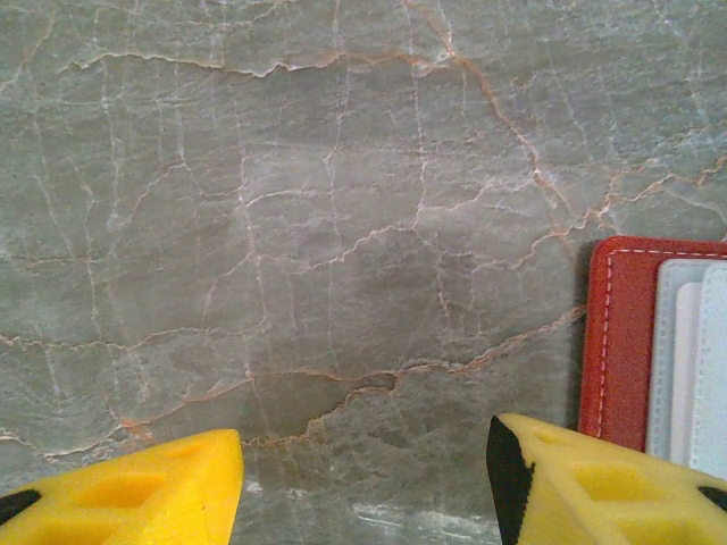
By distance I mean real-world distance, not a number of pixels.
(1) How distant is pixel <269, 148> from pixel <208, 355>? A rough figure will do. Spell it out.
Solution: two inches
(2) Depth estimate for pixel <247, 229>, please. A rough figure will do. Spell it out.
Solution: four inches
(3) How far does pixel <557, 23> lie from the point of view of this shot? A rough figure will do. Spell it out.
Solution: four inches
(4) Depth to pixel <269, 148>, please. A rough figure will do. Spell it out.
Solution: four inches
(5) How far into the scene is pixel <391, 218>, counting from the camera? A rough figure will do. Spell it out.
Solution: four inches
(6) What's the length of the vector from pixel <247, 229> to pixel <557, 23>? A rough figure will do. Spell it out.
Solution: four inches
